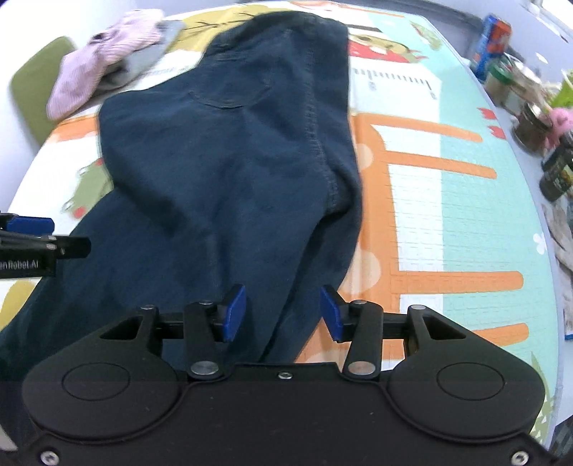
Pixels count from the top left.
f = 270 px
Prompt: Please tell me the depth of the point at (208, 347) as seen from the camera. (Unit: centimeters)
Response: around 6.3 centimeters

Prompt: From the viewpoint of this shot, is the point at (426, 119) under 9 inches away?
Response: no

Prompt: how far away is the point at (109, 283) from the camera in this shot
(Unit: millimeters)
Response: around 194 millimeters

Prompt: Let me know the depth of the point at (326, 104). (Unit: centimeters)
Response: around 28.3 centimeters

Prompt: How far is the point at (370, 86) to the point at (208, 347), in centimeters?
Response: around 42.1 centimeters

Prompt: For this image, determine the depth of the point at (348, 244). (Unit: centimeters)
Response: around 22.4 centimeters

